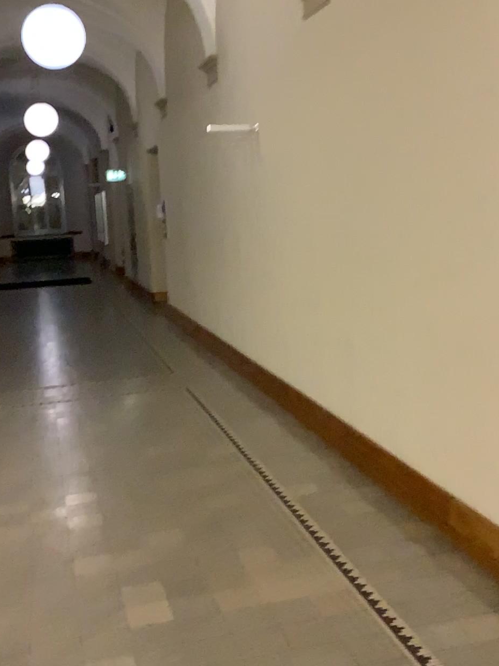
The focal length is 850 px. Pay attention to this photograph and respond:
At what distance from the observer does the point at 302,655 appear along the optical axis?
3.41 meters

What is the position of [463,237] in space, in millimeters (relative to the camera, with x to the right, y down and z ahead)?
(1016, -454, 4026)

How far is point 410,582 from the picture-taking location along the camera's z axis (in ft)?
12.9

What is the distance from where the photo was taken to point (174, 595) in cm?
396

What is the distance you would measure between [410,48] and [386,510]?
2558 millimetres

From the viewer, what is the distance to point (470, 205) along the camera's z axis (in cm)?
392

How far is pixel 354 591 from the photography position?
3.89m

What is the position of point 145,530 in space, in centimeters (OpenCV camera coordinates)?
(-56, 106, 469)

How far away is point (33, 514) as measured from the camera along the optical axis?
16.4 ft

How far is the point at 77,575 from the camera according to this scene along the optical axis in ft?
13.8

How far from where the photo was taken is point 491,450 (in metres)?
3.98

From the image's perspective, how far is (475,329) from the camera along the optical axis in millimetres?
4011

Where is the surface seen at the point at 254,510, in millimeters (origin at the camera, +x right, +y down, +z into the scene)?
(27, 999, 4899)
